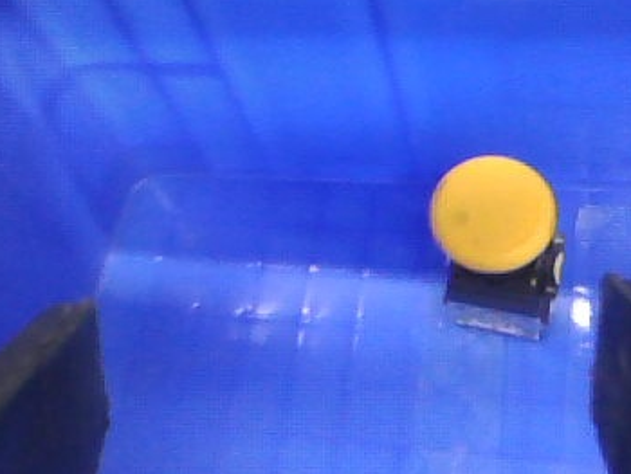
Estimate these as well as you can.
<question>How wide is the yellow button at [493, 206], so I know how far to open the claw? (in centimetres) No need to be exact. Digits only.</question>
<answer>4</answer>
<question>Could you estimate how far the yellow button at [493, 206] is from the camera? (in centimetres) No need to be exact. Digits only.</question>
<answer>26</answer>
